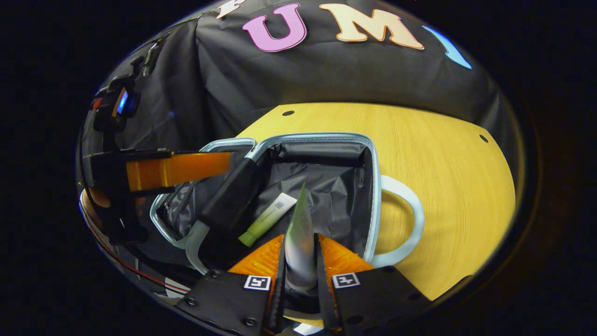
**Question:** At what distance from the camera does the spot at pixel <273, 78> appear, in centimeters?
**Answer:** 54.6 cm

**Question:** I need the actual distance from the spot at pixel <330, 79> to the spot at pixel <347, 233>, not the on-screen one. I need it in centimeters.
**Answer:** 60.9 cm

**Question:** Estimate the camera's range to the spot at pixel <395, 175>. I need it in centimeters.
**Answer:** 26.0 cm

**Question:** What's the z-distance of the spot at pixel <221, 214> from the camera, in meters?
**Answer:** 0.221 m

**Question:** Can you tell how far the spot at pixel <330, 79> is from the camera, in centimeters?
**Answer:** 48.8 cm

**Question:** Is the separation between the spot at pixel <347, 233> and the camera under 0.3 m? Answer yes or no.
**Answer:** Yes

